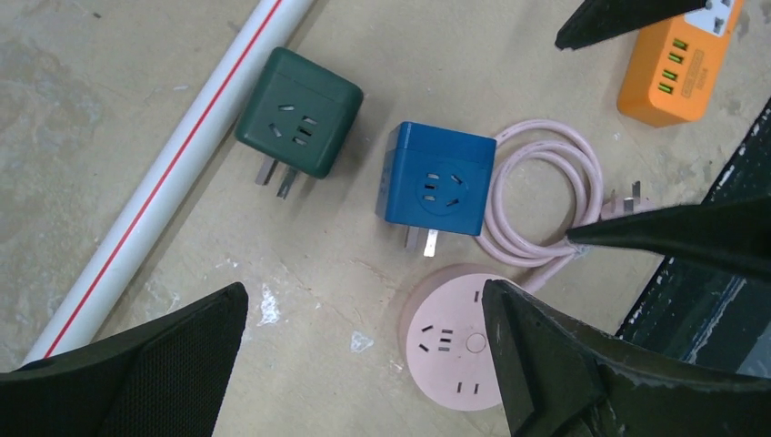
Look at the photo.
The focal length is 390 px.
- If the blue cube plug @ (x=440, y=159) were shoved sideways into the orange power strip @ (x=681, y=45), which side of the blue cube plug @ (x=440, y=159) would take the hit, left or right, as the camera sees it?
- right
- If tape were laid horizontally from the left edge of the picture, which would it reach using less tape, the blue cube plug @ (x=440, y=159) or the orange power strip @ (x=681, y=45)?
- the blue cube plug
